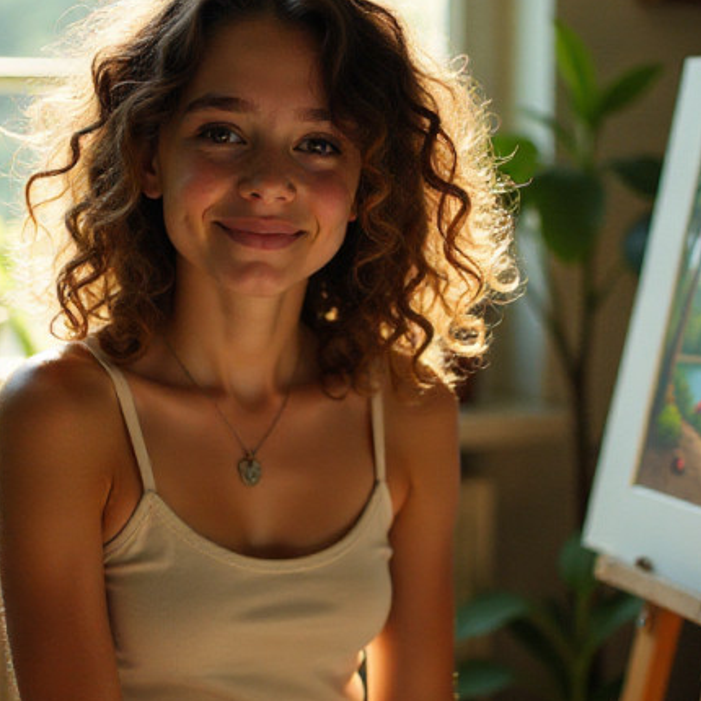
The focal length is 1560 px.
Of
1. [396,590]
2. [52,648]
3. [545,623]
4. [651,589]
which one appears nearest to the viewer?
[52,648]

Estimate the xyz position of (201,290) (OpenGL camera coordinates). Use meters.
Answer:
(-0.15, 0.06, -1.56)

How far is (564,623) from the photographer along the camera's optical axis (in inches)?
114

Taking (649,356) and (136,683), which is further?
(649,356)

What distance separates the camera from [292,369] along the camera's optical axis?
5.41ft

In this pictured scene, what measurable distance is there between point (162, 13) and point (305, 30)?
14cm

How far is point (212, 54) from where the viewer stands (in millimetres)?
1476

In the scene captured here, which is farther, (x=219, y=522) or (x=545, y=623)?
(x=545, y=623)

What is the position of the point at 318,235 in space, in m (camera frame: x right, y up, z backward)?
(-0.03, 0.11, -1.49)

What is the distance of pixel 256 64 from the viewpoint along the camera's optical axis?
147 cm

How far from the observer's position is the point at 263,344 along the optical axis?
1596mm

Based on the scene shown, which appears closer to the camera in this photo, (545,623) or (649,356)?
(649,356)

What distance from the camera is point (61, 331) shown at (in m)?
1.60

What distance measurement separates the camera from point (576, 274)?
2.97 meters

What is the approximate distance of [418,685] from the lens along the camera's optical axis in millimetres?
1593

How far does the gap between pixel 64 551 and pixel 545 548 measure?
1.82m

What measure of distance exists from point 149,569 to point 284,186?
0.38 m

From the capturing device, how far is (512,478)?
3051 mm

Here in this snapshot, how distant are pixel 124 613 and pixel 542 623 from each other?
1.37 m

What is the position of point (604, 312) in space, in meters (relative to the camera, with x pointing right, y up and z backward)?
(0.49, 0.07, -3.03)

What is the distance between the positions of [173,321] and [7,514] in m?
0.30

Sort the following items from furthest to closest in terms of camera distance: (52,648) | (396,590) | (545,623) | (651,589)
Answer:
(545,623) > (651,589) > (396,590) > (52,648)

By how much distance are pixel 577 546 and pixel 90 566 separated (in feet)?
4.40
